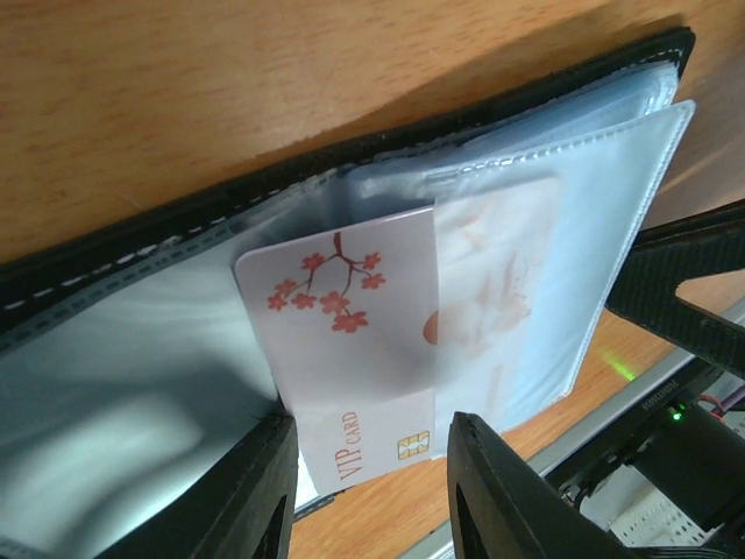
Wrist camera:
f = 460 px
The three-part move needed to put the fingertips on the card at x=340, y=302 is 0.01 meters to the left, 0.03 meters up and 0.00 meters back.
